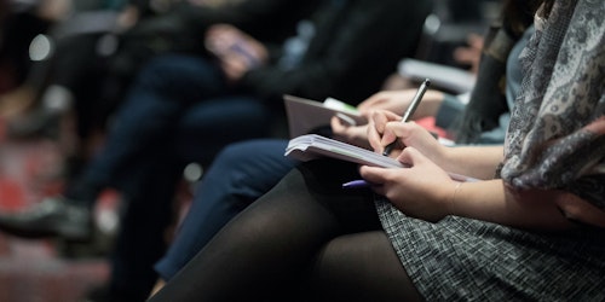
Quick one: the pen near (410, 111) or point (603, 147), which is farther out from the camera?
pen near (410, 111)
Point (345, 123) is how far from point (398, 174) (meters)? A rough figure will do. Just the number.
0.4
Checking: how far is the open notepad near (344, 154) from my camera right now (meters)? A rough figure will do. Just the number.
2.0
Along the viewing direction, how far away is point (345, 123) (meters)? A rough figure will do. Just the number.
2.4
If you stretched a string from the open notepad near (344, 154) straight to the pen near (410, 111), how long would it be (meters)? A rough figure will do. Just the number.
0.2
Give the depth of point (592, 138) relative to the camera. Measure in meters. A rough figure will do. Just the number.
1.8
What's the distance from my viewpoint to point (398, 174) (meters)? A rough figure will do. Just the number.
2.0
